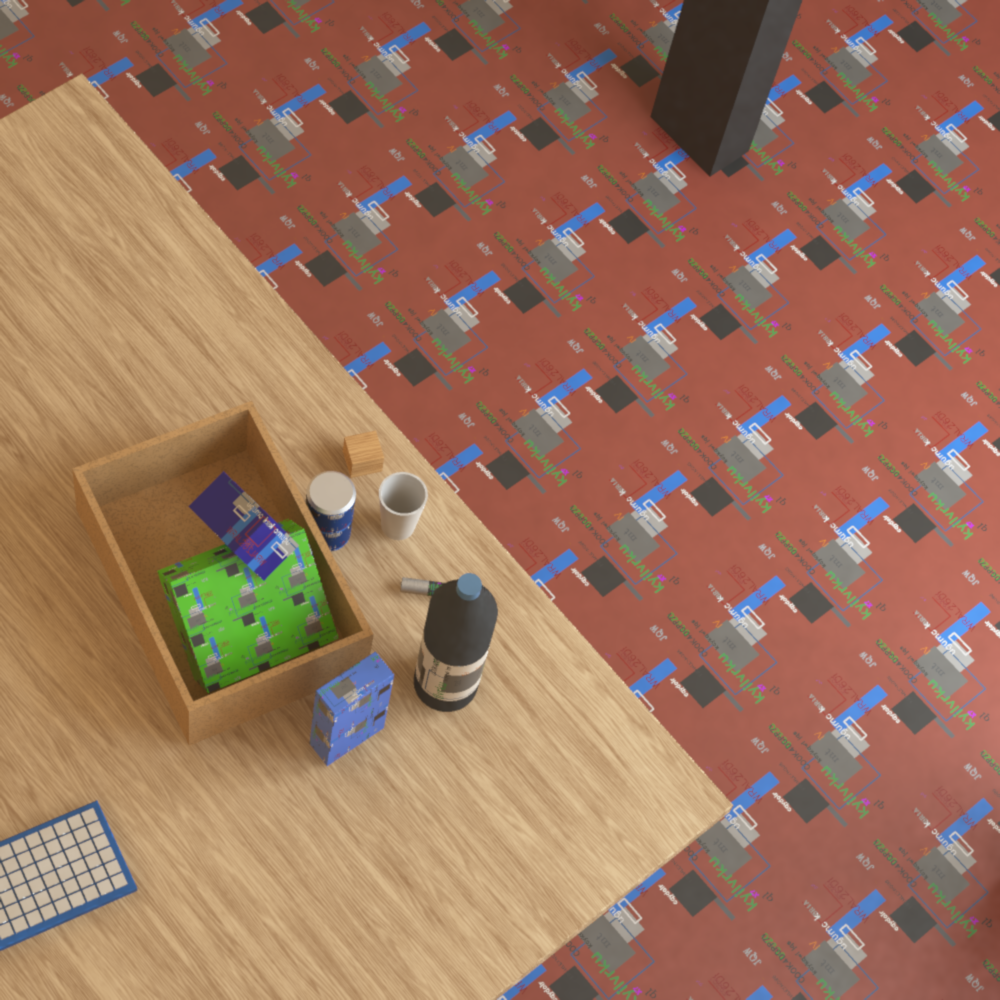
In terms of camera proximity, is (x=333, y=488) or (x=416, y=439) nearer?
(x=333, y=488)

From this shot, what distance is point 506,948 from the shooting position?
3.005 metres

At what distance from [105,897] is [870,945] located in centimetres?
133.2

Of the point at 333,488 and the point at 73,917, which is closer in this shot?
the point at 73,917

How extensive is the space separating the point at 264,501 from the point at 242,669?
283 millimetres

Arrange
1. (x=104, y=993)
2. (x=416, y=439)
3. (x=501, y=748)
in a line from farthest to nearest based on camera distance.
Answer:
1. (x=416, y=439)
2. (x=501, y=748)
3. (x=104, y=993)

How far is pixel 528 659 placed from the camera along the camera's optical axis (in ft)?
10.478

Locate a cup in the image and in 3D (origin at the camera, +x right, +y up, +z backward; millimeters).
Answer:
(401, 504), at (-137, -6, -3255)

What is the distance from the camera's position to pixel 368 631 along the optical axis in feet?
10.020

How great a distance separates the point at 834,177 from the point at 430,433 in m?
0.956

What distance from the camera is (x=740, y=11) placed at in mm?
3983

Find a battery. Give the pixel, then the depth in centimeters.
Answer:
(419, 586), 320.2 centimeters

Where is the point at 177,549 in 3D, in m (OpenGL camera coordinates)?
(-0.440, -0.068, -3.205)

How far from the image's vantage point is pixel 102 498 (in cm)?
320.3

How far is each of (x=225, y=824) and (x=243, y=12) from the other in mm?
1915

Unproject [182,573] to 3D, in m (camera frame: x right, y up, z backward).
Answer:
(-0.410, -0.095, -3.032)

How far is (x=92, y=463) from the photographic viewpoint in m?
3.119

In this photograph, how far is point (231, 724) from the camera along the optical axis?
308.8 cm

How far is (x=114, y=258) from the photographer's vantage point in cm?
340.8
